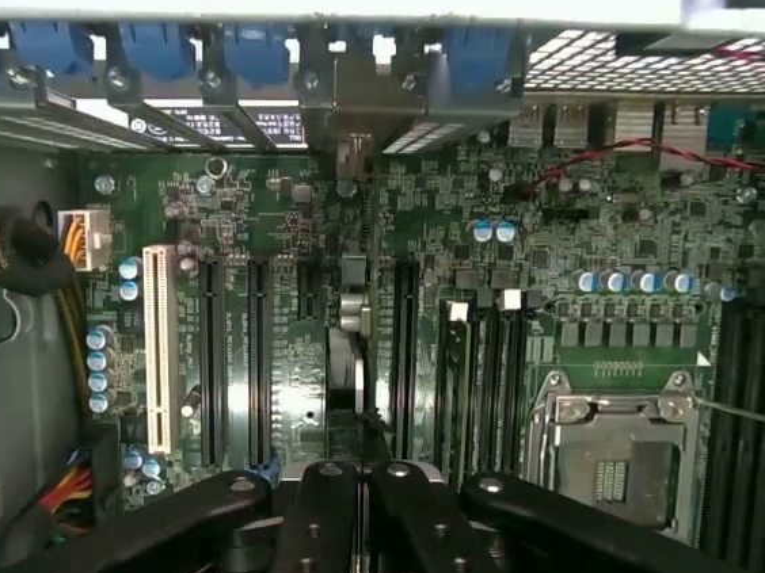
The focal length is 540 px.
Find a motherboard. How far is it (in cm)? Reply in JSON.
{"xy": [522, 309], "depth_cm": 21.7}
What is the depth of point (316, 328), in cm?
22.9
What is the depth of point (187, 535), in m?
0.087
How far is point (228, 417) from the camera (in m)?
0.231
